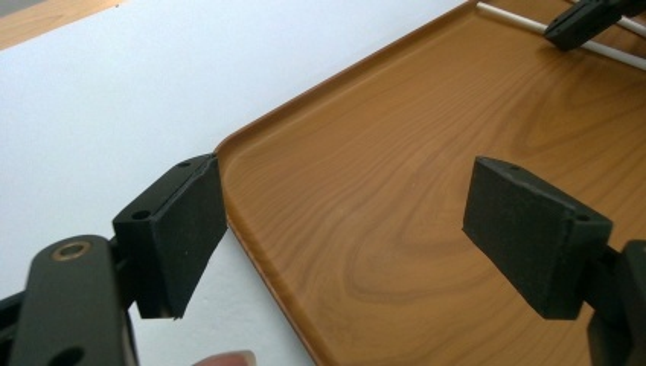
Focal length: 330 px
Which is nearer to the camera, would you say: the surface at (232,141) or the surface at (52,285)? surface at (52,285)
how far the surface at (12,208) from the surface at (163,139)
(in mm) 106
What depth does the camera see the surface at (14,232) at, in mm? 212
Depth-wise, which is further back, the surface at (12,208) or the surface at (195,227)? surface at (12,208)
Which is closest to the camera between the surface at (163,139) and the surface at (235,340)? surface at (235,340)
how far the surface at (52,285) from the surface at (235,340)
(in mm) 133
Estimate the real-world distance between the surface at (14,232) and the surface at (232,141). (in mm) 151
